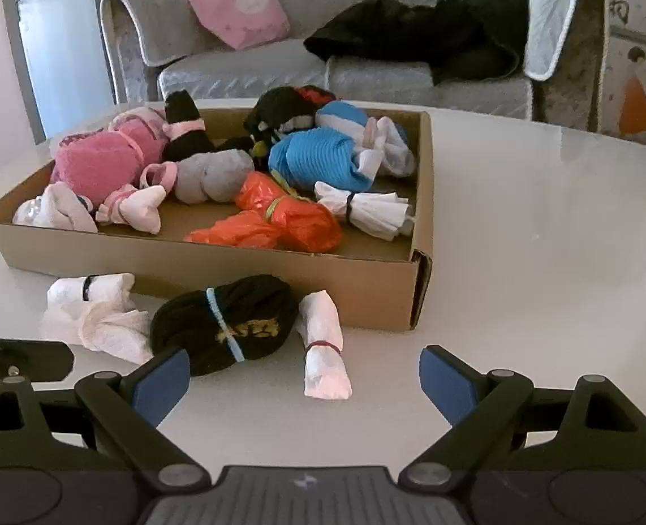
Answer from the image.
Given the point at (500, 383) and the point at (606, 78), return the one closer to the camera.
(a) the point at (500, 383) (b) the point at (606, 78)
a
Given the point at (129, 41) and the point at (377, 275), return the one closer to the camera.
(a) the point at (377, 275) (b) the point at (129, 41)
a
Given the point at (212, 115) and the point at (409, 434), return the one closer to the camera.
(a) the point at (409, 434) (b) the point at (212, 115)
a
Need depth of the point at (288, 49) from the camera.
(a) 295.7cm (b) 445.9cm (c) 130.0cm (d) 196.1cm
c
